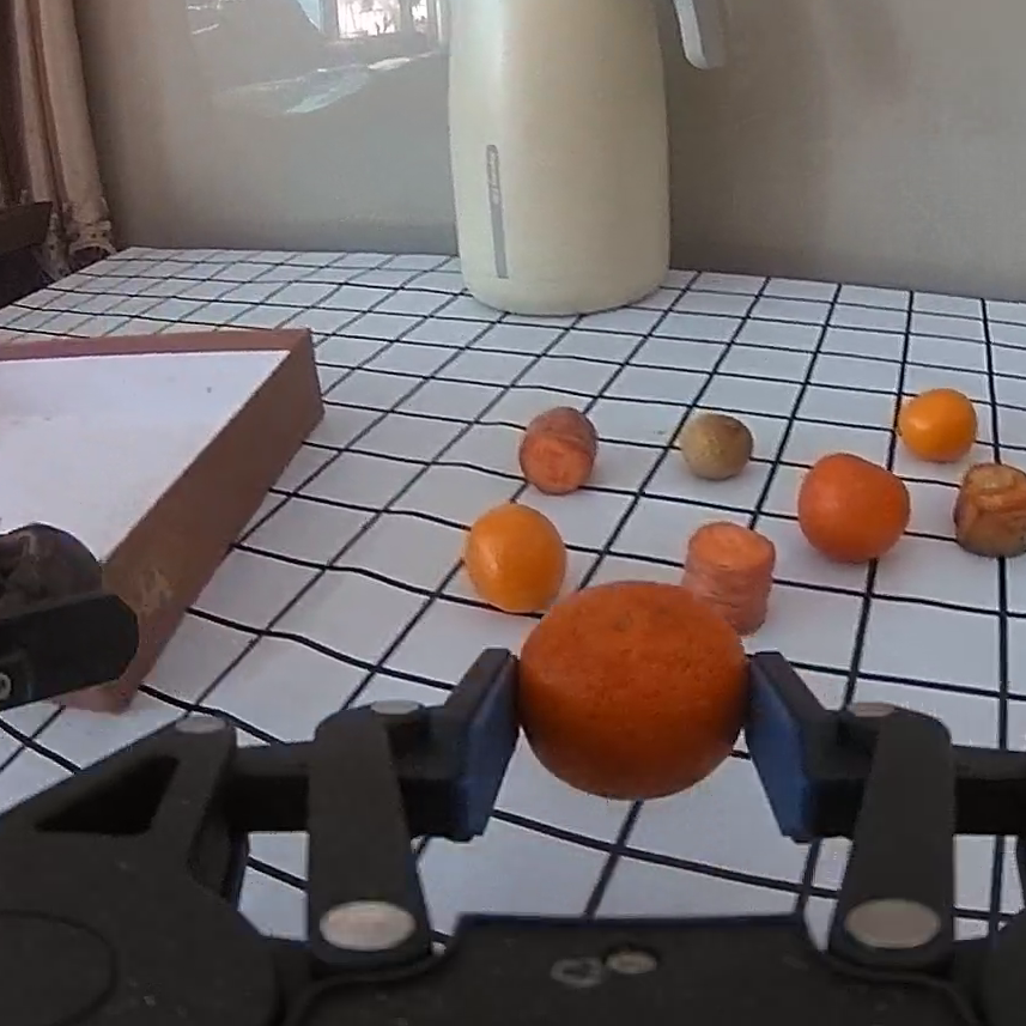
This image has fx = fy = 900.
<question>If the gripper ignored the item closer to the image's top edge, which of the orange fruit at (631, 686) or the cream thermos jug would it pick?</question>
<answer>The orange fruit</answer>
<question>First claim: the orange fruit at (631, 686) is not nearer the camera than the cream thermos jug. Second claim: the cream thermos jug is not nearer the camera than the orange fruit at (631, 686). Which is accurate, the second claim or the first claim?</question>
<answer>The second claim</answer>
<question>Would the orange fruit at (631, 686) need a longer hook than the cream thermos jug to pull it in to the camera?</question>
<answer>No</answer>
